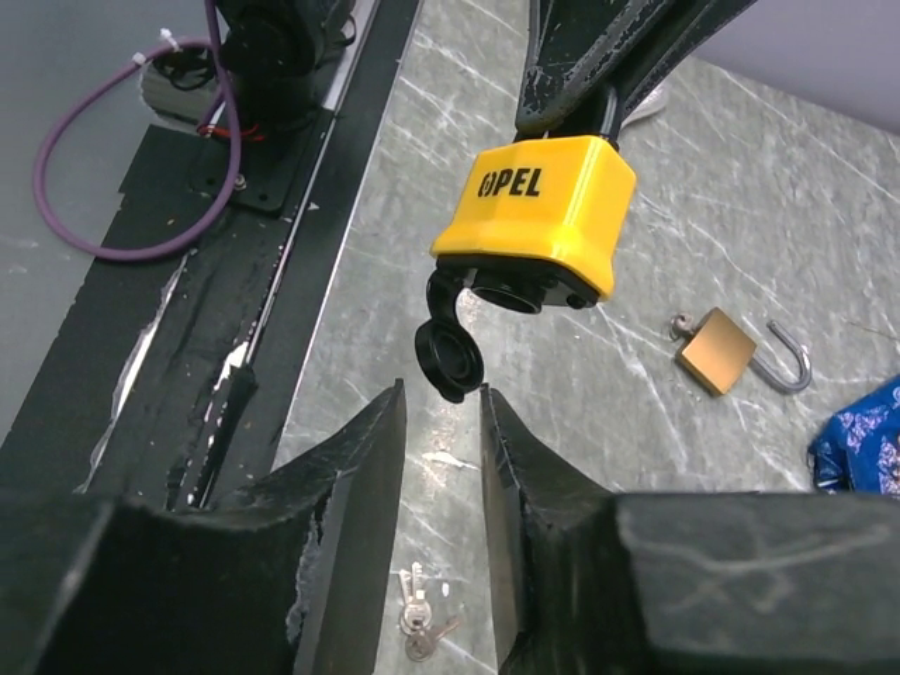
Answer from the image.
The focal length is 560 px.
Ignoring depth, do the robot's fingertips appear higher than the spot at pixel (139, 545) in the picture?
yes

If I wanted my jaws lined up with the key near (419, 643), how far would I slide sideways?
left: 2.1 cm

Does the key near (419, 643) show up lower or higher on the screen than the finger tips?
lower

